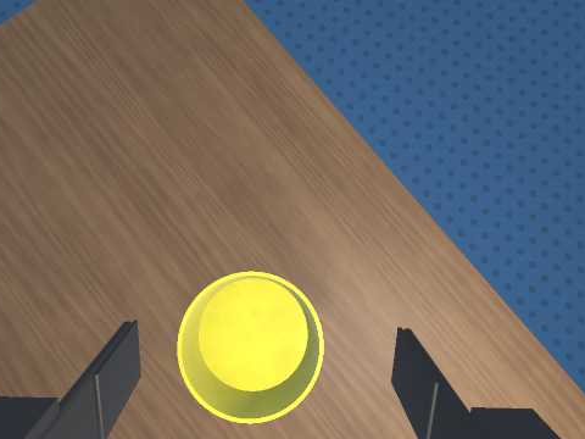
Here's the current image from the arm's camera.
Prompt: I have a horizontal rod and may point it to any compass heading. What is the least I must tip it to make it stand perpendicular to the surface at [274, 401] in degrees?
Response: 4

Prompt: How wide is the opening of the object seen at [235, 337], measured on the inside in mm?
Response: 145

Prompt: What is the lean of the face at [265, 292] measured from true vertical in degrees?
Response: 90

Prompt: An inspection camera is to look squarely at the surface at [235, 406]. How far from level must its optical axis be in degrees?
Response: 4

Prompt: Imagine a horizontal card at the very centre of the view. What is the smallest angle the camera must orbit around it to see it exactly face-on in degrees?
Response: 9

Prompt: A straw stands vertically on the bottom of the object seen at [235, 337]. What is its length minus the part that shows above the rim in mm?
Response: 65

